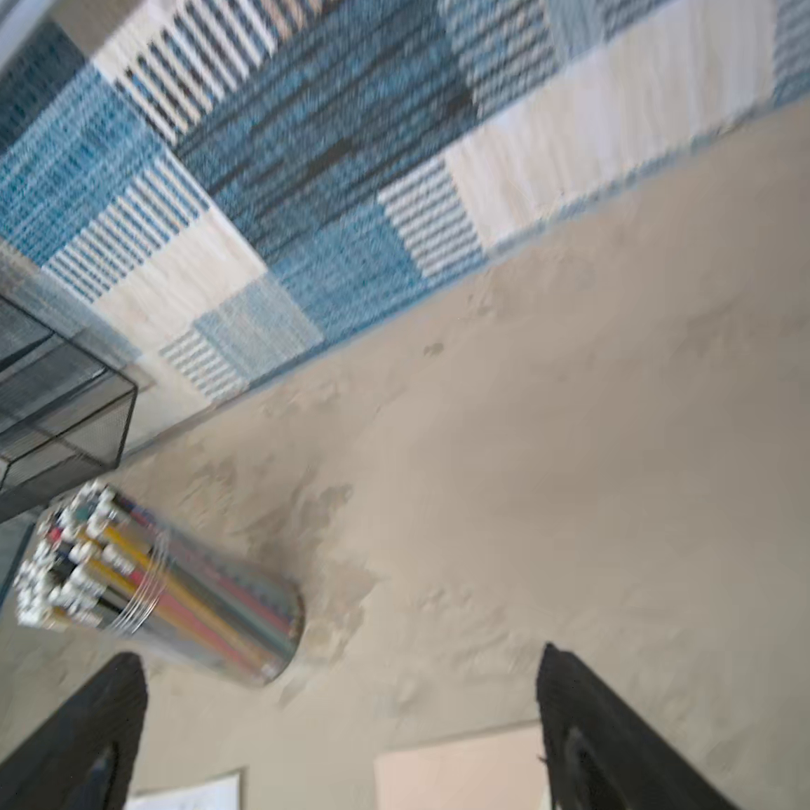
(1) Counting items across the picture from one side, which side, right or left, should you count from for the envelope near (457, 794) to be counted before the letter near (187, 808)?
Solution: Right.
(2) A hand sweeping in sideways from the right side of the frame would come level with which one first, the envelope near (457, 794) or the letter near (187, 808)?
Solution: The envelope.
